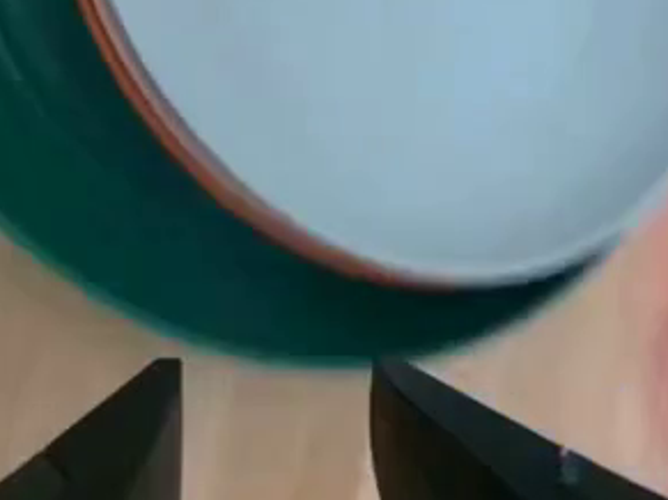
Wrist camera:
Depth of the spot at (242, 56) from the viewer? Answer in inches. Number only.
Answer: 6.6
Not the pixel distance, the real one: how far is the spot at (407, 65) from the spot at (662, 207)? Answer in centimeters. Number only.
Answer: 13.5
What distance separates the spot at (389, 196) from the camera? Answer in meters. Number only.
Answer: 0.182
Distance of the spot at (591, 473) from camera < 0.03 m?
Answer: nope
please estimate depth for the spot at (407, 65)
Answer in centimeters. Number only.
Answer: 19.4
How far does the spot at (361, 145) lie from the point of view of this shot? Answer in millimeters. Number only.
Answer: 183
